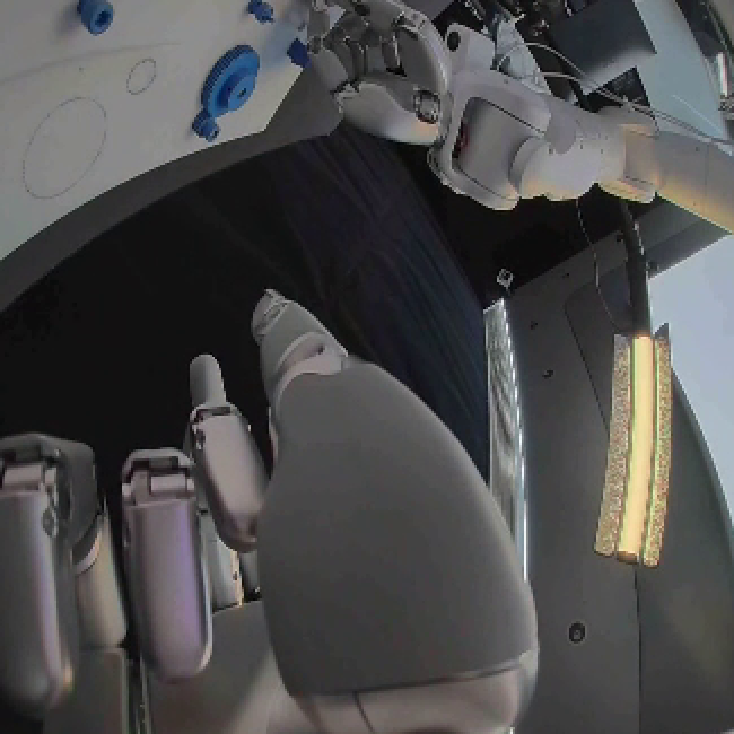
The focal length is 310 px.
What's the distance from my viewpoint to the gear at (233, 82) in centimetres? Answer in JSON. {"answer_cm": 21.0}
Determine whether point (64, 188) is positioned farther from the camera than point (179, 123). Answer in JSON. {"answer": false}
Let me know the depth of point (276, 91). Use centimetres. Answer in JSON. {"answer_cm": 31.9}
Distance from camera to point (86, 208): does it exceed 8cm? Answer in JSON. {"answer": true}
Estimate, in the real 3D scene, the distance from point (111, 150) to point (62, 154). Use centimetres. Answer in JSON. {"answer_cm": 4.7}
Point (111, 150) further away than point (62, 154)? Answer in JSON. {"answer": true}
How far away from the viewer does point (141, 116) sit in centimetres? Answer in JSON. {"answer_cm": 15.9}
